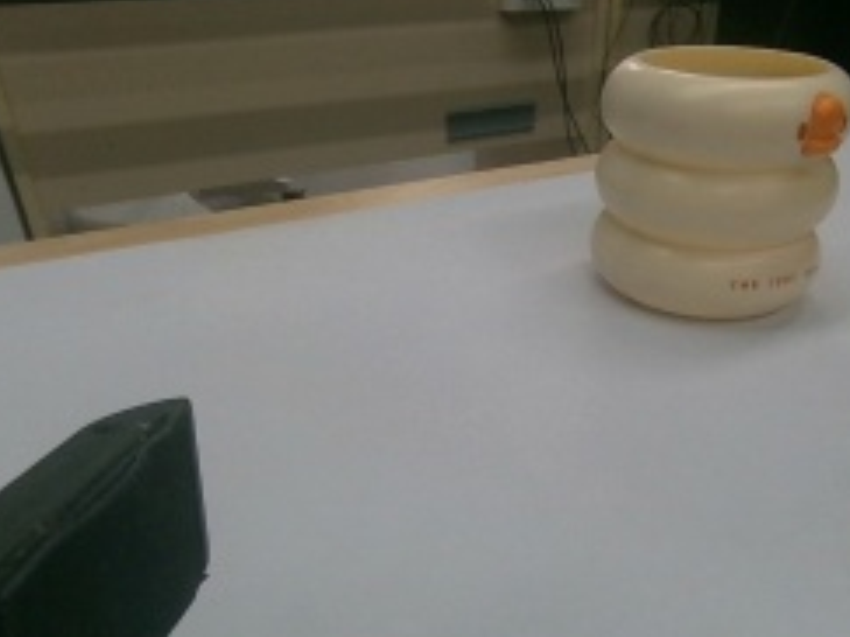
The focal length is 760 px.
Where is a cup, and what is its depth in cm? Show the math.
Pixel: (725, 180)
Endpoints: (595, 170), (832, 193)
Apparent size = √((832 - 595)² + (193 - 170)²) = 238 px
Real size ≈ 9.6 cm
Depth = focal length × real size / apparent size = 760 × 9.6 / 238 = 30.7 cm
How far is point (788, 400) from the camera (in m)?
0.279
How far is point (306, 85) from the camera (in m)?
1.419
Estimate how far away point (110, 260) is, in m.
0.387
